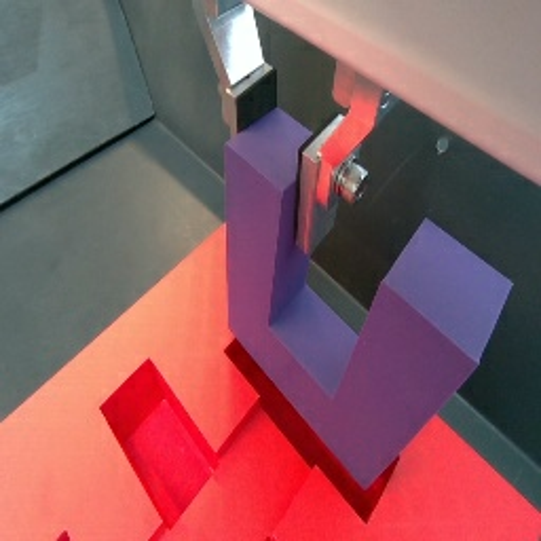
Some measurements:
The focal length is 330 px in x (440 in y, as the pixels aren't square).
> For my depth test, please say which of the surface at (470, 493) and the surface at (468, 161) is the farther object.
surface at (468, 161)
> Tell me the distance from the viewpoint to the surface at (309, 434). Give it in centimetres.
20.6
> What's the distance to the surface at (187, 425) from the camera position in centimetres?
21.2
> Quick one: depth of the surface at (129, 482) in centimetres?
16.6
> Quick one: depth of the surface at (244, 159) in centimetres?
12.9
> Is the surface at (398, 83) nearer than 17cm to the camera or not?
yes
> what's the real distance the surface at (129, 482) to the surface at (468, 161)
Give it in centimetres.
24.3
